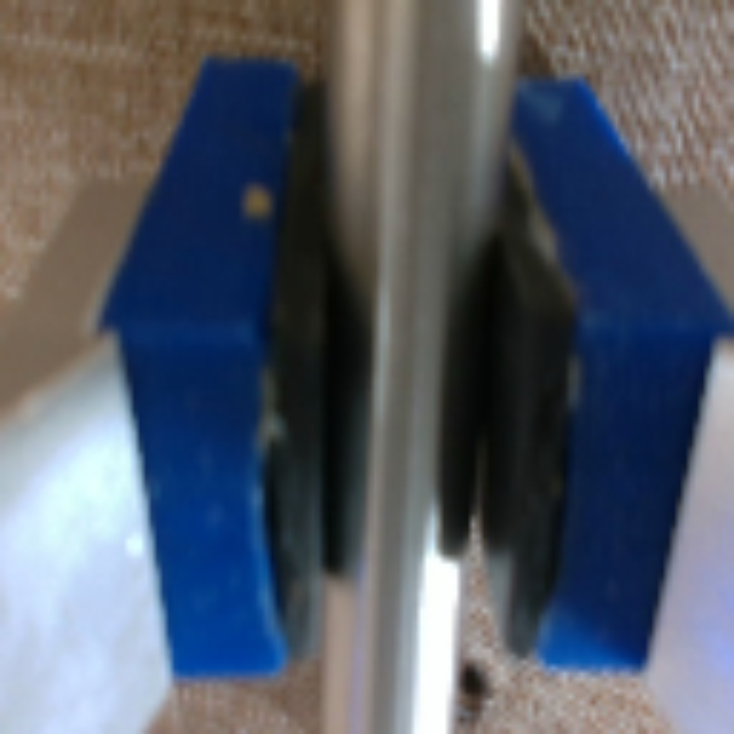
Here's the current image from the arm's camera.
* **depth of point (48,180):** 15.4 centimeters
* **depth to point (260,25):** 13.9 centimeters
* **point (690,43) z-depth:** 13.7 centimeters
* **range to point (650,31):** 13.7 centimeters
